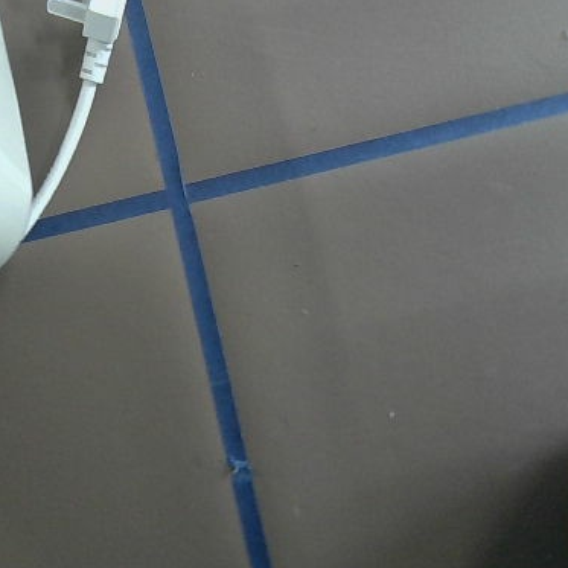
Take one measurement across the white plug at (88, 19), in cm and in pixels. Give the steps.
Physical size ≈ 3.6 cm
Endpoints: (47, 10), (119, 27)
Size in pixels = √((119 − 47)² + (27 − 10)²) = 74 px
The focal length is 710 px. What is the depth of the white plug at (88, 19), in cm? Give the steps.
Distance = focal length × physical size / size in pixels = 710 × 3.6 / 74 = 34.5 cm
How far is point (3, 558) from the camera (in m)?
0.336
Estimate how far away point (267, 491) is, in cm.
33.7
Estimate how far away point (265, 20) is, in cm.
35.4
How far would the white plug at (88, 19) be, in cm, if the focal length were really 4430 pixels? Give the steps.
Distance = focal length × physical size / size in pixels = 4430 × 3.6 / 74 = 215.5 cm
